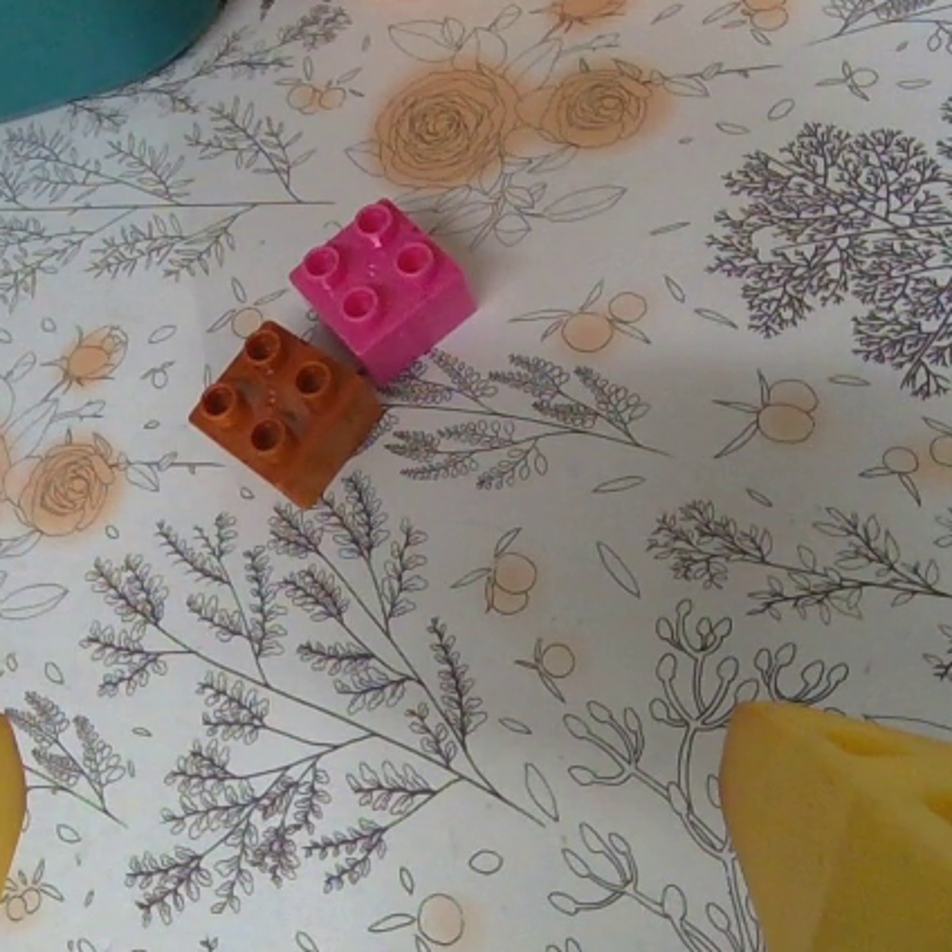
Is there more horizontal room between the orange-brown lego located at x=288, y=409 and the right edge of the photo than between it and the left edge?
Answer:
yes
A puck slides from the orange-brown lego located at x=288, y=409 horizontally toward the right border of the image. Will it go over the image's central vertical line?
Answer:
yes
Splitting the photo down the middle, which half would be wrong to throw away if the dark teal rounded plastic tray located at x=32, y=21 is needed, right or left?
Answer:
left
